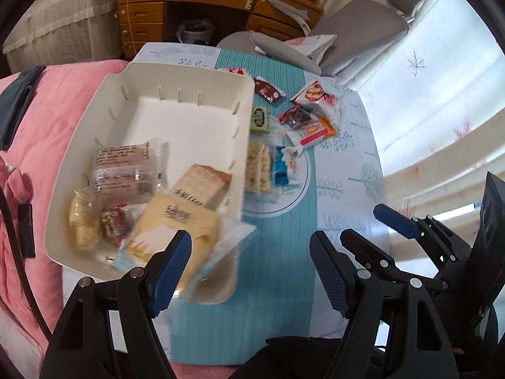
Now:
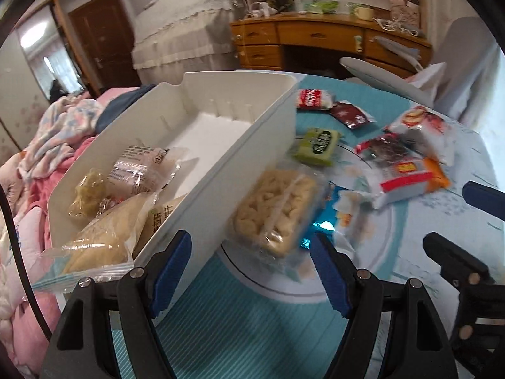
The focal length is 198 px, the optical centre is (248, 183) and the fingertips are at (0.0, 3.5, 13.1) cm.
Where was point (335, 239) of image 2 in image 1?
[288, 176]
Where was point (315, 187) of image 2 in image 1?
[270, 151]
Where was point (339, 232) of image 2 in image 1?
[290, 172]
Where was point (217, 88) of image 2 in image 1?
[168, 78]
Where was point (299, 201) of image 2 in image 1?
[266, 160]
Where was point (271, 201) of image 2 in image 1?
[251, 164]
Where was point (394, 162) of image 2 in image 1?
[304, 127]
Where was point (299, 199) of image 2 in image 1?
[266, 159]
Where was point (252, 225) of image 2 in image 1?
[247, 181]
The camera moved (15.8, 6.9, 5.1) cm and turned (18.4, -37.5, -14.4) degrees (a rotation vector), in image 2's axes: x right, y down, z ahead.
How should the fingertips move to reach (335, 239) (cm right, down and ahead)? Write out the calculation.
Same point in image 1: (288, 176)
Lens distortion: significant, but it mostly cancels in the depth
Corrected for the turn = (288, 176) rotated by (-18.4, 37.5, 14.4) degrees = (475, 297)
Parallax in x = 475 - 335 = 140 px
Pixels from centre = 475 - 248 = 227 px
Depth = (focal length * move right - pixels from centre * move ahead) / parallax = (198 * 15.8 - 227 * 5.1) / 140 = (3128.4 - 1157.7) / 140 = 1970.7 / 140 = 14.1 cm
Right of the camera: about 6.9 cm
Down from the camera: about 4.5 cm
Offset = (right, down, depth) - fingertips = (6.9, 4.5, 14.1) - (0.0, 3.5, 13.1) = (6.9, 1.0, 1.0) cm
Between the fingers? no
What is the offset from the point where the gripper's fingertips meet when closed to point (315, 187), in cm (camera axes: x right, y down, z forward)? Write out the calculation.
Same point in image 1: (270, 151)
Lens distortion: small
Corrected for the turn = (270, 151) rotated by (-18.4, 37.5, 14.4) degrees = (440, 248)
Parallax in x = 440 - 315 = 125 px
Pixels from centre = 440 - 248 = 192 px
Depth = (focal length * move right - pixels from centre * move ahead) / parallax = (198 * 15.8 - 192 * 5.1) / 125 = (3128.4 - 979.2) / 125 = 2149.2 / 125 = 17.2 cm
Right of the camera: about 6.1 cm
Down from the camera: about 0.4 cm
Offset = (right, down, depth) - fingertips = (6.1, 0.4, 17.2) - (0.0, 3.5, 13.1) = (6.1, -3.1, 4.1) cm
Between the fingers? no
